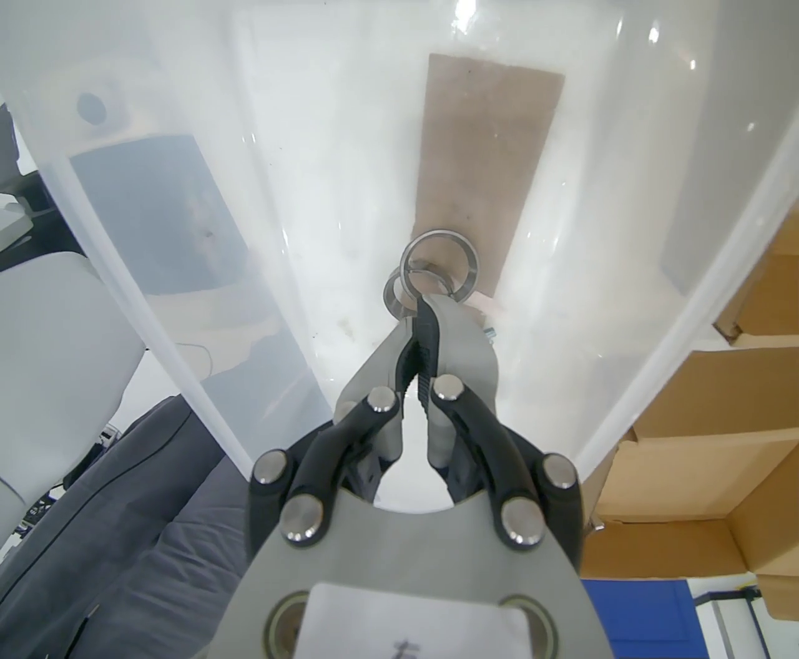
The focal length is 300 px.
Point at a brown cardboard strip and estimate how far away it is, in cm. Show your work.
Location: (483, 156)
Edge pixels: (419, 165), (530, 186)
Span in pixels = sqrt((530 - 419)^2 + (186 - 165)^2) = 113 px
True span ≈ 6.0 cm
Distance = focal length * true span / span in pixels = 300 * 6.0 / 113 = 15.9 cm
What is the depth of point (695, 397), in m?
0.177
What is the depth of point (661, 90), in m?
0.123
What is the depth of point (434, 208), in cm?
17.2
